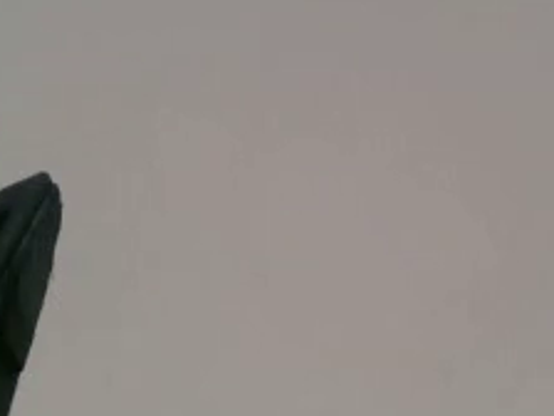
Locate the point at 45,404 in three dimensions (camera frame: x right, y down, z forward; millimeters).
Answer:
(-101, 87, 357)

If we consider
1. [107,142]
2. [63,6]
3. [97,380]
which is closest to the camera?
[97,380]

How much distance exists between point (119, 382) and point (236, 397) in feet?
0.174

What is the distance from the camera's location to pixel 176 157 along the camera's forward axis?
478mm

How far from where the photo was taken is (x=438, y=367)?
0.360 meters

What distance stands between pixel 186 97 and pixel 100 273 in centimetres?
15.7

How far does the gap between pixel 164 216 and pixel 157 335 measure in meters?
0.081

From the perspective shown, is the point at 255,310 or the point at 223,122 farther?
the point at 223,122

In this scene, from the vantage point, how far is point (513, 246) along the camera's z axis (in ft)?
1.352

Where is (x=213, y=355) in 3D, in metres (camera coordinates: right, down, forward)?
(-0.029, 0.068, 0.371)

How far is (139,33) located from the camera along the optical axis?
587 mm

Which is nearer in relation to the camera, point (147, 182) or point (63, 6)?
point (147, 182)

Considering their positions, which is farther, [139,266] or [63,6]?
[63,6]

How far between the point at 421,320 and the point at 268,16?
0.300 metres

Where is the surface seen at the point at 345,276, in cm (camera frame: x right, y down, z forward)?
(3.4, 3.4, 40.2)

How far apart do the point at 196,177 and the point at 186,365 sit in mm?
131

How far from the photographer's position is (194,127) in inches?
19.62

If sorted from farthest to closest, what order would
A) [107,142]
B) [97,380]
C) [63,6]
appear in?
1. [63,6]
2. [107,142]
3. [97,380]

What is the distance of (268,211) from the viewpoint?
44.0cm

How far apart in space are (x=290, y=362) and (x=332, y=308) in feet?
0.122

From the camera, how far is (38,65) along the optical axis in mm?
563

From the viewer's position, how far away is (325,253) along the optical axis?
1.360 feet

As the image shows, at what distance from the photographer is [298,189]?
1.485ft
